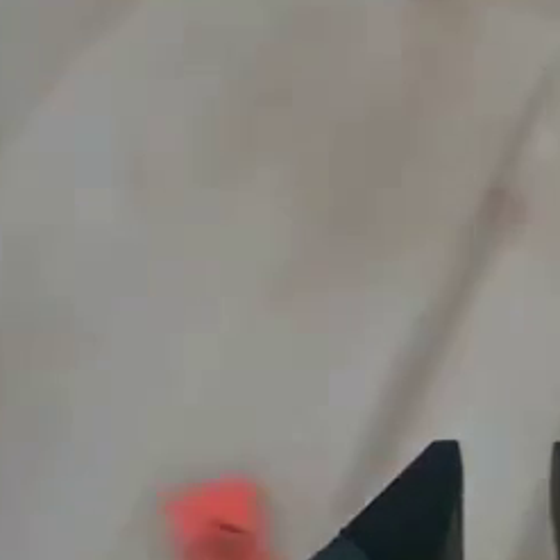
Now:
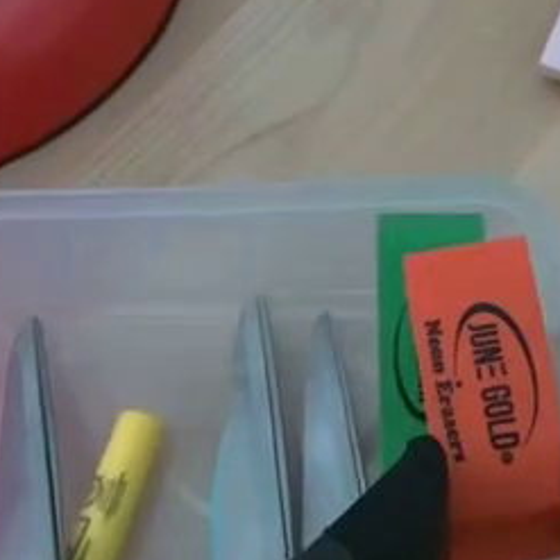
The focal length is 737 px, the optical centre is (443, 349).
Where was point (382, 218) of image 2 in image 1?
out of view
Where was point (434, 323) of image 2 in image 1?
out of view
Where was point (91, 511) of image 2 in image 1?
out of view
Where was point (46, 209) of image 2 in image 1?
out of view
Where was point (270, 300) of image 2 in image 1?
out of view
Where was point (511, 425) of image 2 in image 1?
out of view
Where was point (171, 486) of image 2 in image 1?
out of view
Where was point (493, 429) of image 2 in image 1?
out of view
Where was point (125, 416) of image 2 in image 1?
out of view
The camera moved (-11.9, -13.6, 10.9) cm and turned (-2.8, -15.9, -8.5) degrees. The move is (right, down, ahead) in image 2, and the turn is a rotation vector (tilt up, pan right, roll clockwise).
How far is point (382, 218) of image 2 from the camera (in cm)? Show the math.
Match in image 1: out of view, so can't triangulate
Depth by eye ≈ 13.5 cm
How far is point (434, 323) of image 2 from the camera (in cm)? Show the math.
Match in image 1: out of view, so can't triangulate
Depth by eye ≈ 10.9 cm
